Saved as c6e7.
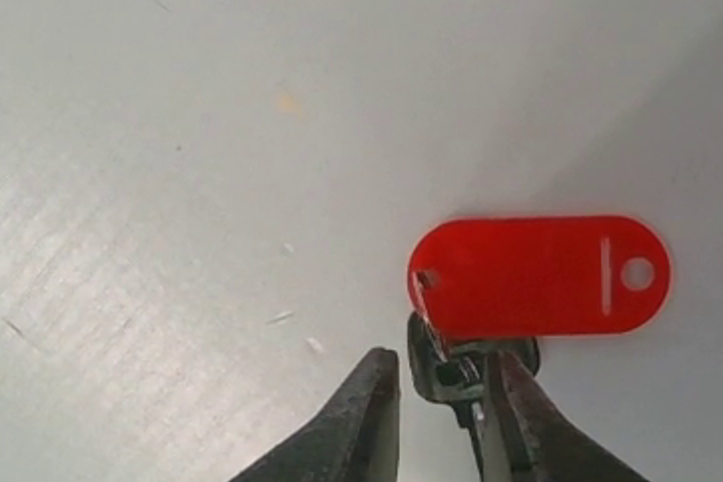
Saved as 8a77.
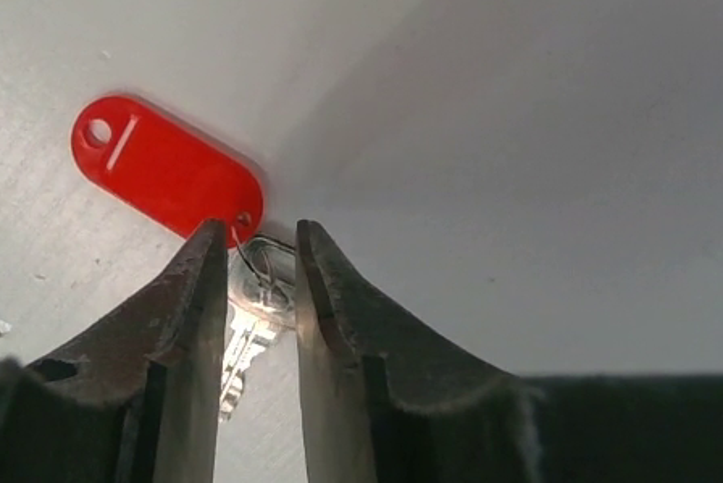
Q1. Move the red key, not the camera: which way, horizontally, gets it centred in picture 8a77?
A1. Right

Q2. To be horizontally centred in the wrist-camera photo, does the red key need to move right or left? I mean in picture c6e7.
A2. Left

